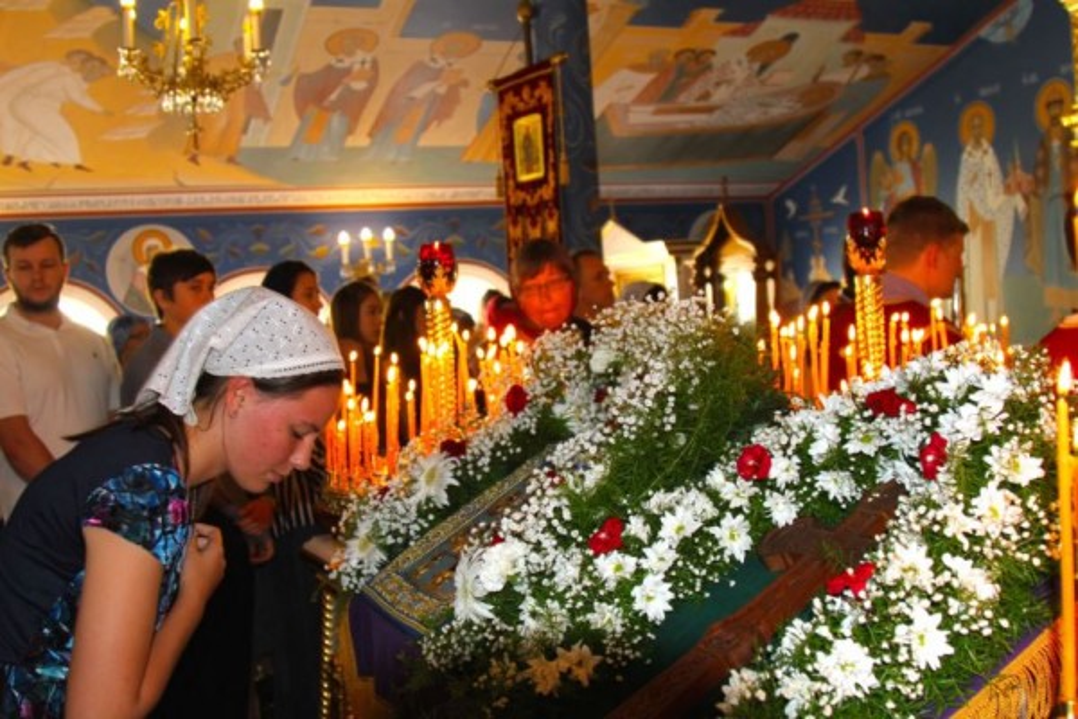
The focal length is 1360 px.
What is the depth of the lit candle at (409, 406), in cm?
452.3
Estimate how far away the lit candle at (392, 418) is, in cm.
460.5
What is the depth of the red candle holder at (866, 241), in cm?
379.9
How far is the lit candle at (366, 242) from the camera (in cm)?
1371.9
